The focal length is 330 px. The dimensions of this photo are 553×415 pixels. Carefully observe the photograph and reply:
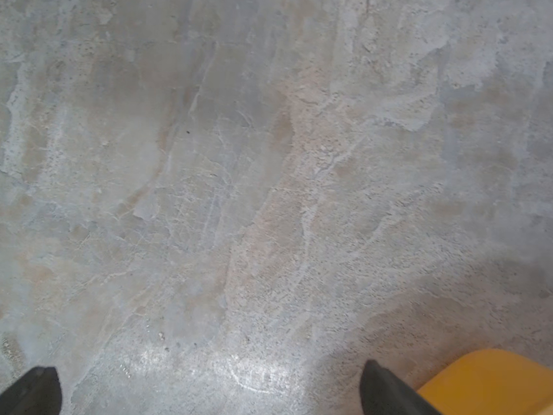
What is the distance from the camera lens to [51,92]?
171 mm

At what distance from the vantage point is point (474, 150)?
0.244m

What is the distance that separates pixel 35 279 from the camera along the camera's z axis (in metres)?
0.182

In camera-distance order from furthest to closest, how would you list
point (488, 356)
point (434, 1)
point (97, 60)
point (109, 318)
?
point (488, 356) > point (434, 1) > point (109, 318) > point (97, 60)

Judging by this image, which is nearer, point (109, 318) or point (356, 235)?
point (109, 318)

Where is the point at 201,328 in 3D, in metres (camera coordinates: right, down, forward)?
(-0.050, 0.073, 0.212)

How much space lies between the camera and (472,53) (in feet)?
0.770

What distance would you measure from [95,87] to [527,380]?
29.1 centimetres

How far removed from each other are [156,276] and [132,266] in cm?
1.6

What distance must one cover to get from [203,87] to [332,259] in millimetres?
133

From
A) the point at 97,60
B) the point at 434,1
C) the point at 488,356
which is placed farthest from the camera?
the point at 488,356

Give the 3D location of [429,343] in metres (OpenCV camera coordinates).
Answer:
(0.101, 0.086, 0.254)

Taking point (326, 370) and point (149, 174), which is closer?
point (149, 174)

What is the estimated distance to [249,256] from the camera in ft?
0.704

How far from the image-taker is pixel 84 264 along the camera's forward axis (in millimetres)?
188

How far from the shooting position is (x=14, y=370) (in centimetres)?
18.5

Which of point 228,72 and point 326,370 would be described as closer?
point 228,72

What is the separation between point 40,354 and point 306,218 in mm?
187

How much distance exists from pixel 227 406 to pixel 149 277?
9.7cm

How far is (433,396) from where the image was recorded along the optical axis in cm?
23.5

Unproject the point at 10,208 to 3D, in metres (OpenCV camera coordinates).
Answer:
(-0.161, 0.001, 0.173)

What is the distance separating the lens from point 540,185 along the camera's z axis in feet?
0.850

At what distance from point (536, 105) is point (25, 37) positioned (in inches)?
12.84
